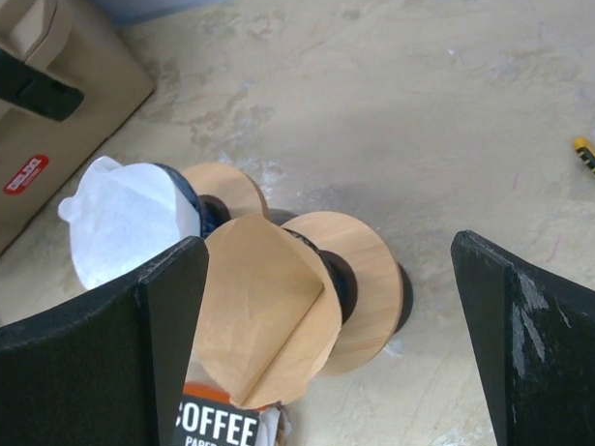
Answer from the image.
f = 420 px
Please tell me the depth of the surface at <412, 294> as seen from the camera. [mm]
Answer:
414mm from the camera.
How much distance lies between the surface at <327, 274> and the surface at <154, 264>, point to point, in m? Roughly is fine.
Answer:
It's about 0.15m.
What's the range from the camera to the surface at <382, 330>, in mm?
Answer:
About 282mm from the camera.
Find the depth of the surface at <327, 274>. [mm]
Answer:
252mm, roughly.
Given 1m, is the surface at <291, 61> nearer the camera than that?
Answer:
yes
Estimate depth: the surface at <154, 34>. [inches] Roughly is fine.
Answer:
The surface at <154, 34> sits about 26in away.
